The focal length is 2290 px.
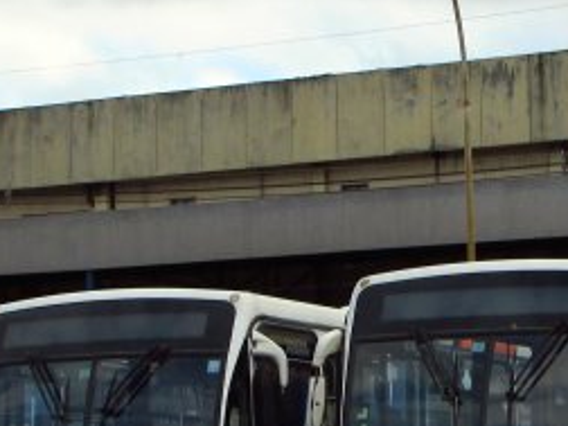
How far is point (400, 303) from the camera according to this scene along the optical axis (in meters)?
16.1

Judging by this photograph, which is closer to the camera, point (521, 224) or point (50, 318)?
point (50, 318)

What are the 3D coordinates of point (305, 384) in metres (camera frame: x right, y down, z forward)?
(0.17, 1.36, 18.20)

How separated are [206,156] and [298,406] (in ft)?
104

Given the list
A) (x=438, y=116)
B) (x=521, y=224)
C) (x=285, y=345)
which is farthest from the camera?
(x=438, y=116)

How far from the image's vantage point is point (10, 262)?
36524mm

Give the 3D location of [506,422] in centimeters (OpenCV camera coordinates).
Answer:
(149, 140, 1529)

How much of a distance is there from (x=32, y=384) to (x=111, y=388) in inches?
26.7

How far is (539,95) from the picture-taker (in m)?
46.2

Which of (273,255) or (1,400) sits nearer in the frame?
(1,400)

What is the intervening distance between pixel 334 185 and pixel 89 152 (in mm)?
5799

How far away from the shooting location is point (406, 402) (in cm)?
1570

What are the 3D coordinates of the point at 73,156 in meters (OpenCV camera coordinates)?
(-4.64, -1.24, 50.50)

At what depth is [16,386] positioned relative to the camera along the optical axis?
682 inches

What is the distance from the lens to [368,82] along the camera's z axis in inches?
1874

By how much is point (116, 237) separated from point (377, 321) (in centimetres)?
2013

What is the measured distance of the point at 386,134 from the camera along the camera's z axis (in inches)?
1860

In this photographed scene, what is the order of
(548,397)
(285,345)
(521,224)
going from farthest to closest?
(521,224) → (285,345) → (548,397)

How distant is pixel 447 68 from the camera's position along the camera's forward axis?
46.7 meters

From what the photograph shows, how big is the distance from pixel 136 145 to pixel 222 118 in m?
2.13

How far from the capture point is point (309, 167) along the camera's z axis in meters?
48.5

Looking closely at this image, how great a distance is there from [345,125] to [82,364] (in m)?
31.0
